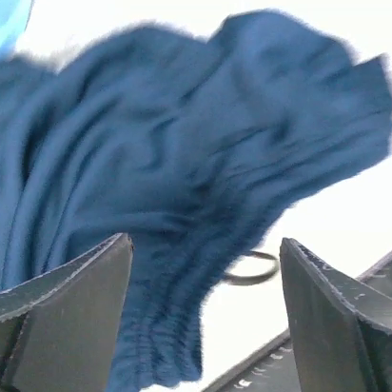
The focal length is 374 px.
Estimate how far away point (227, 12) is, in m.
0.33
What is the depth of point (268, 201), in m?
0.27
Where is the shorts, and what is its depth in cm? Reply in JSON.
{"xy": [165, 159], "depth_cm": 24.8}
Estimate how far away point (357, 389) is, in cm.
6.7
